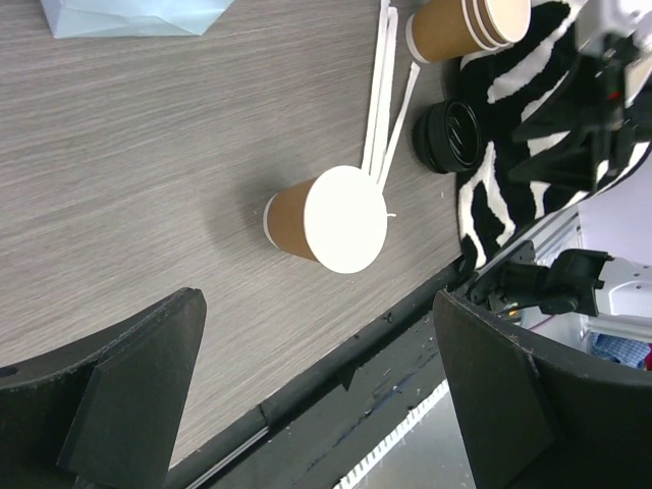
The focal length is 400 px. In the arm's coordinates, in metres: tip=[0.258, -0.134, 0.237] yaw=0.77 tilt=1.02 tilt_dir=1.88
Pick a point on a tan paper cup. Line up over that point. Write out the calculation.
Tan paper cup: pixel (327, 219)
Spot straight below the gripper: (159, 266)
Offset right in the image ≈ 0.103 m
Offset up in the image ≈ 0.038 m
Image right, in the arm's axes = (cos(yaw), sin(yaw)) = (cos(0.77), sin(0.77)) = (0.718, 0.696)
Image up, in the arm's axes = (-sin(yaw), cos(yaw)) = (-0.696, 0.718)
Move = offset right * image right + offset up * image up = 0.103 * (0.718, 0.696) + 0.038 * (-0.696, 0.718) = (0.048, 0.099) m
Goal = tip + move = (0.258, -0.134) + (0.048, 0.099) = (0.306, -0.035) m
Length of the move = sqrt(0.048^2 + 0.099^2) = 0.110 m
Already lined up (within 0.02 m)? 0.110 >= 0.02, so no
